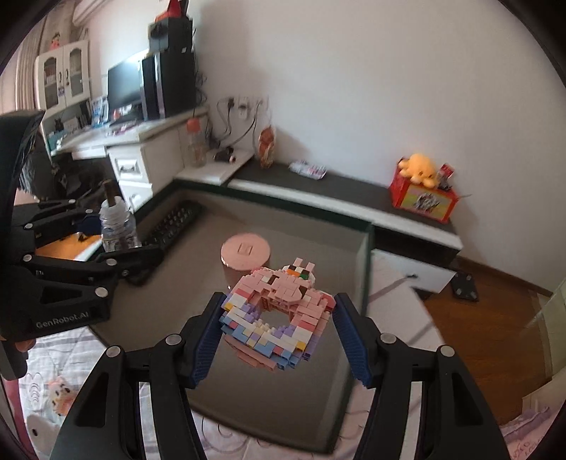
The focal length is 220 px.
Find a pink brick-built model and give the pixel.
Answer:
(278, 311)

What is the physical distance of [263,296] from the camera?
104 mm

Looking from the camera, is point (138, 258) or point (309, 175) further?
point (309, 175)

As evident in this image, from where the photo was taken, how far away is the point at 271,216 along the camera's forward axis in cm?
27.9

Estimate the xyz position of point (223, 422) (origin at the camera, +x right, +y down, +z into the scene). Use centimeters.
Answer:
(-3.4, 11.1, 9.7)

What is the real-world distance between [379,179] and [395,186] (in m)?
0.136

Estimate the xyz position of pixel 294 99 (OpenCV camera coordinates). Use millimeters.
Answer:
(80, -729, 937)

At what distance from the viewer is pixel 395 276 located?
24.6cm

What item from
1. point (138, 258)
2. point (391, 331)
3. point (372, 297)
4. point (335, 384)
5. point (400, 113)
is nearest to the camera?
point (138, 258)

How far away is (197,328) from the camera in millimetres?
81

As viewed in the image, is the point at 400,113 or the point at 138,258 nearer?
the point at 138,258

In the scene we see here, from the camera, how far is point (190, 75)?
848mm

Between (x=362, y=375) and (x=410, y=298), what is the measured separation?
203 millimetres

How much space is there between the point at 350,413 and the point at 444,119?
1240mm

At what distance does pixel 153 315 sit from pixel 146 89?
110.5cm

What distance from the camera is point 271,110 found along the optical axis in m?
1.012

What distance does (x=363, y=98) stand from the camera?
830 mm

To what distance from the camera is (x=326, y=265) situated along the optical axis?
0.838ft
